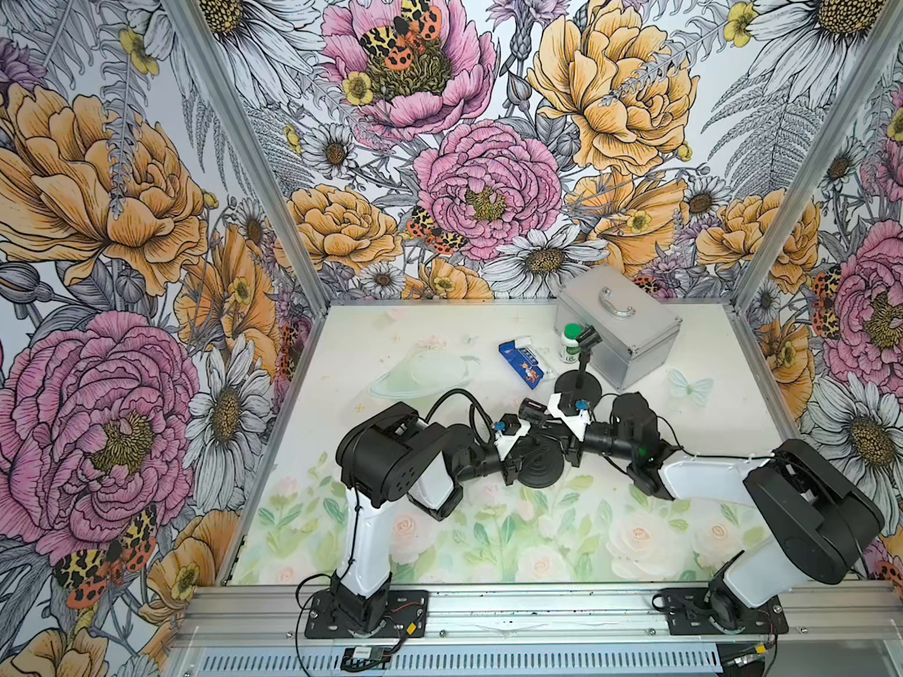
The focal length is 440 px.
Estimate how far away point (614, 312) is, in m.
0.999
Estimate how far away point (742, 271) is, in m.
1.205
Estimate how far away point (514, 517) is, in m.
0.863
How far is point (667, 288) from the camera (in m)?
1.257
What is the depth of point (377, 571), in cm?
63.8
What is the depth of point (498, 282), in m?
1.229
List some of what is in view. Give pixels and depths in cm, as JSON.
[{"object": "white bottle green cap", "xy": [568, 351], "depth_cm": 107.2}, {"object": "blue white bandage packet", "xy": [520, 352], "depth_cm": 107.9}, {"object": "aluminium base rail", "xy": [614, 616], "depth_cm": 76.9}]
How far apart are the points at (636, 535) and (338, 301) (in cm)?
98.7
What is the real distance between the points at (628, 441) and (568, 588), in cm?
30.6
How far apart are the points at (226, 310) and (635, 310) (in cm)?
84.8
